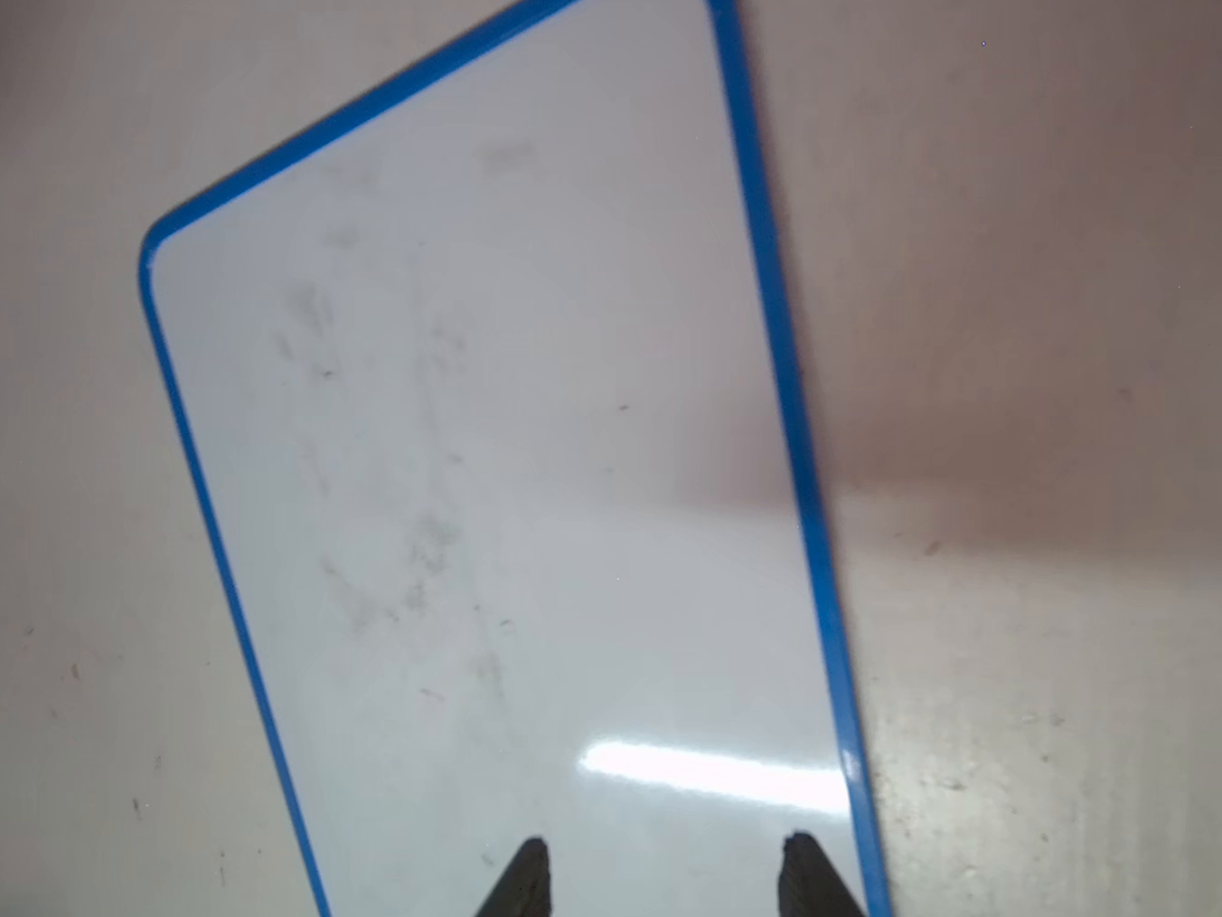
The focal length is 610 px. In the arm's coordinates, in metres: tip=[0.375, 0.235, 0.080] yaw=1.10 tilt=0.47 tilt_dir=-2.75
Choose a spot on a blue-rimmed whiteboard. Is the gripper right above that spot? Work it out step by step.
Blue-rimmed whiteboard: pixel (470, 323)
Where the gripper would land: (773, 688)
Gap right in the image: about -0.089 m
Gap up in the image: about 0.088 m
Image right, in the arm's axes = (cos(yaw), sin(yaw)) = (cos(1.10), sin(1.10)) = (0.454, 0.891)
Image up, in the arm's axes = (-sin(yaw), cos(yaw)) = (-0.891, 0.454)
Move = gap right * image right + gap up * image up = -0.089 * (0.454, 0.891) + 0.088 * (-0.891, 0.454) = (-0.119, -0.039) m
New position = tip + move = (0.375, 0.235) + (-0.119, -0.039) = (0.256, 0.196) m
Distance to move = sqrt((-0.119)^2 + (-0.039)^2) = 0.125 m
Lined up (within 0.02 m)? 0.125 >= 0.02, so no
